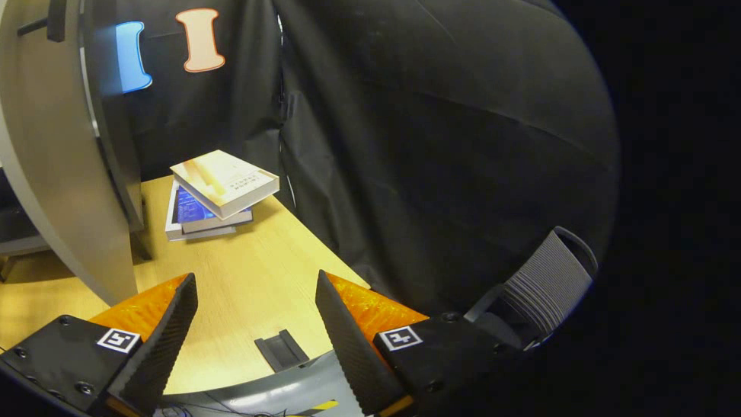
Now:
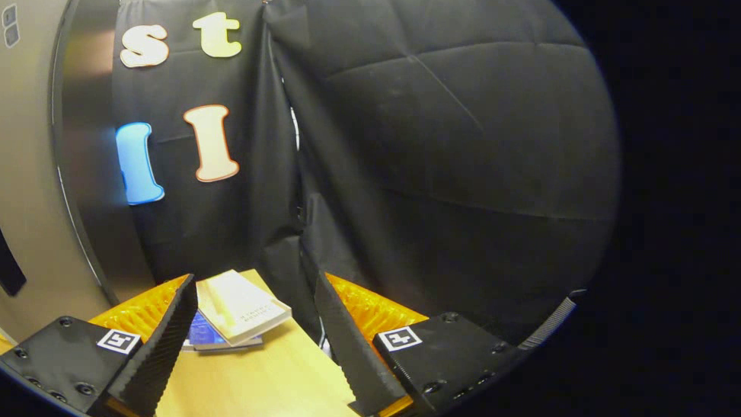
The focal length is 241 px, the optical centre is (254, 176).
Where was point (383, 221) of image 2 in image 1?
[361, 113]
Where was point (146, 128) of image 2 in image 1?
[140, 26]
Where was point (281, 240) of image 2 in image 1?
[262, 133]
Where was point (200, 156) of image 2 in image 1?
[189, 50]
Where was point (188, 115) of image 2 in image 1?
[180, 16]
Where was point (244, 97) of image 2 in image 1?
[234, 5]
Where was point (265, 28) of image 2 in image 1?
out of view
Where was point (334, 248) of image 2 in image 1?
[313, 142]
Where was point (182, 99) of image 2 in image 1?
[174, 4]
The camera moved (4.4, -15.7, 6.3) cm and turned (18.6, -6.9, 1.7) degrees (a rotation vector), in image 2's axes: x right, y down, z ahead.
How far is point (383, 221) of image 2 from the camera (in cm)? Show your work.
Same point in image 1: (361, 113)
Lens distortion: too large to triangulate
Depth ≈ 60.4 cm
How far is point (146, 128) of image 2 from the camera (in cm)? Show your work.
Same point in image 1: (140, 26)
Lens distortion: too large to triangulate
Depth ≈ 68.6 cm
